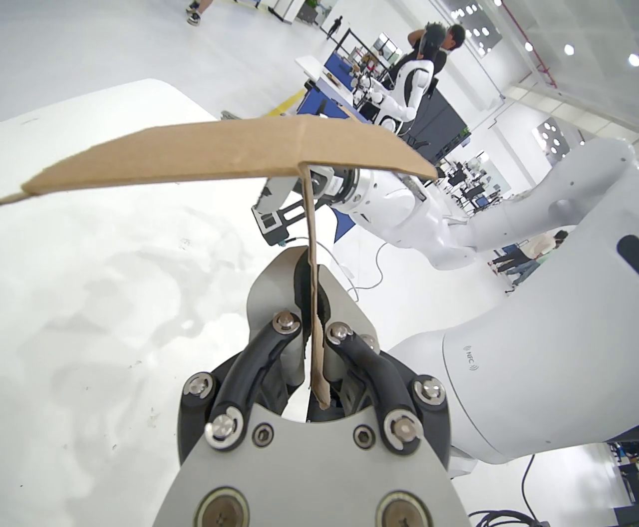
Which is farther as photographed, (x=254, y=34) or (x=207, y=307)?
(x=254, y=34)

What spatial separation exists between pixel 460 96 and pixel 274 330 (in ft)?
23.58

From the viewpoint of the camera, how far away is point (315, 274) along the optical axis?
113 mm

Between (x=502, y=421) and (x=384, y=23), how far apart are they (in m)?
6.89

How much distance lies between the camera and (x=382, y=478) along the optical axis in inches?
1.97

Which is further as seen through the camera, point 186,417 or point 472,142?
point 472,142

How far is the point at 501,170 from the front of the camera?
4.91m

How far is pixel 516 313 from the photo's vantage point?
32.0 cm

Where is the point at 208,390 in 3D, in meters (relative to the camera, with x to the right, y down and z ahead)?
(-0.031, 0.037, 0.071)

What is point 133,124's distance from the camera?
1.438 ft

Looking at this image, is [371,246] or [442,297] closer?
[371,246]

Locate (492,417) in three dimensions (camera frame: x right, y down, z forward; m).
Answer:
(0.244, 0.200, 0.302)

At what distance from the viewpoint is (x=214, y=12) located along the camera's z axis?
10.982 feet

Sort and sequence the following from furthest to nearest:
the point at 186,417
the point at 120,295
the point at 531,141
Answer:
the point at 531,141 → the point at 120,295 → the point at 186,417

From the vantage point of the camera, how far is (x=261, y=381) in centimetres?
7.4

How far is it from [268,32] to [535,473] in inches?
306.81

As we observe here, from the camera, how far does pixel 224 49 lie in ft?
9.15

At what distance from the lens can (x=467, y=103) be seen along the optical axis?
16.917 feet

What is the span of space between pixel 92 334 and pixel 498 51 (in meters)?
7.66

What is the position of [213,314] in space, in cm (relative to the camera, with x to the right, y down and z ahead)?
(-14.4, 6.7, 35.2)

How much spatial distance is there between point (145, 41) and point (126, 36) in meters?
0.15

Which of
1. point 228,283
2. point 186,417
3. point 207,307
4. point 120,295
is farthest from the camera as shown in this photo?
point 228,283

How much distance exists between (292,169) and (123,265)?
0.35 metres
